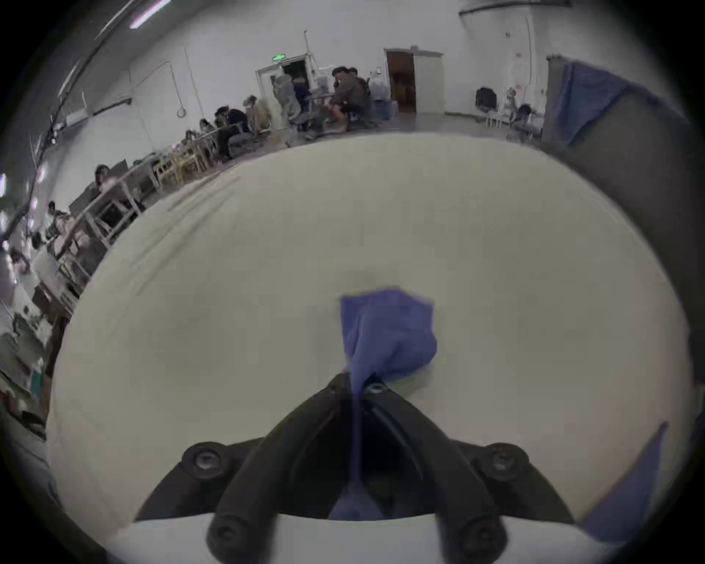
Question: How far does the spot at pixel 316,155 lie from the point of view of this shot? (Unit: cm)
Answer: 56.6 cm

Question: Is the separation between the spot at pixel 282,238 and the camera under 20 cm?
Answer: No

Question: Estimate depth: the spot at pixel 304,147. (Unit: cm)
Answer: 67.6 cm

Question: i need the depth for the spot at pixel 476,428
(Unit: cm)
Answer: 12.0 cm

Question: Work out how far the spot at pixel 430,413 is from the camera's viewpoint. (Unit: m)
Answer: 0.136 m

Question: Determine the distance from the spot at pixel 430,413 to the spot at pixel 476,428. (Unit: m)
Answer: 0.042 m

